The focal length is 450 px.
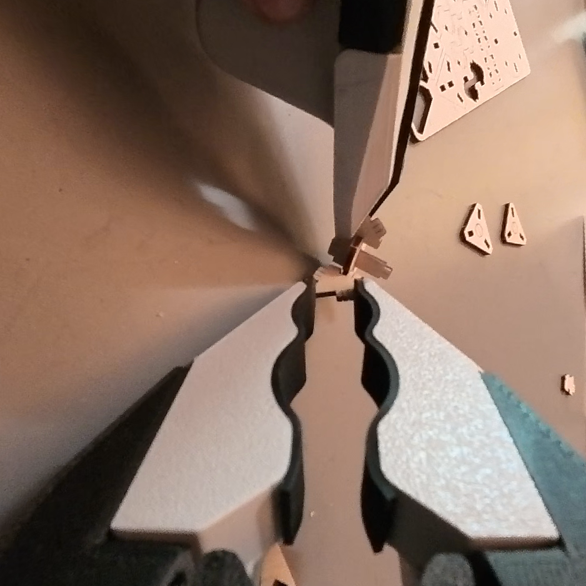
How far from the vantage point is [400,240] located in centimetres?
20.4

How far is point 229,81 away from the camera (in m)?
0.158

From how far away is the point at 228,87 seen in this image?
15.7 cm

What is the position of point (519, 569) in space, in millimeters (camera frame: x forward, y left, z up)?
(54, -31, -37)

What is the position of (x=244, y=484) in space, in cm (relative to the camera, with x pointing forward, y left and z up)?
(6.9, 0.7, -3.0)

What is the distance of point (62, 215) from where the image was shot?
0.119m

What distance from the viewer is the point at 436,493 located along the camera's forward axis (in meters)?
0.065

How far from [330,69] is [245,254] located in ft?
0.198

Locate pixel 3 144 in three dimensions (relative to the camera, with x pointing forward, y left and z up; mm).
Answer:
(115, 66, 34)

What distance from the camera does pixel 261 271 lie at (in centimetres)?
15.3

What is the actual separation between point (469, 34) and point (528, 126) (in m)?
0.089

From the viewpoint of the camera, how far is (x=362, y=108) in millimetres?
116

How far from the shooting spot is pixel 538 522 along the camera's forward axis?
0.196 feet

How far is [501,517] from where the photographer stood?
61 millimetres
